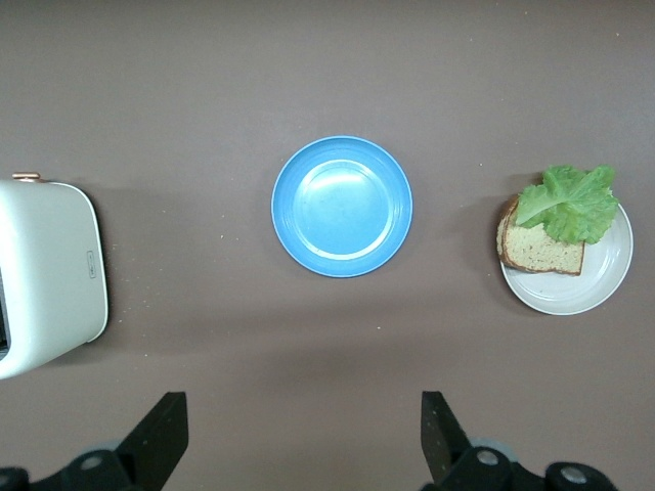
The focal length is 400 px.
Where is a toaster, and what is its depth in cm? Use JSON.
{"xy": [53, 283], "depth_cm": 45.9}
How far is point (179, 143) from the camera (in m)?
0.57
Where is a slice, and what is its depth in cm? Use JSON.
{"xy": [526, 250], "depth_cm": 56.0}
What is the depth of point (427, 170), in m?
0.58
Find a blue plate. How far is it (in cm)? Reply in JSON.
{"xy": [342, 193], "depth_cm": 57.5}
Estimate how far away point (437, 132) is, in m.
0.58
